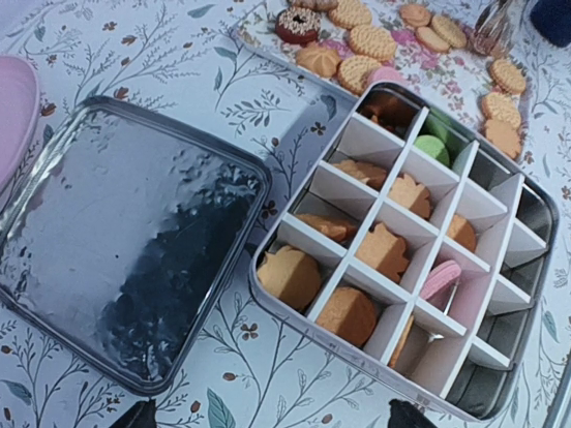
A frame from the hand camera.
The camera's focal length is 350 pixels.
Sweeping the lid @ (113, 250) closer to the pink cookie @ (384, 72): fingers go on which side of the lid, right or left, in the camera view?
a. right b. left
Answer:
b
Which way does the pink cookie travel if it's shoved inward, toward the photo's middle, right or left?
a. left b. right
Answer:
a
Cutting away the image from the top down, is the pink cookie gone before the lid?
a. no b. yes
Answer:
b
If the screen darkens row by row starting at the top, which of the pink cookie or the lid goes dark first?
a. the pink cookie b. the lid
Answer:
a
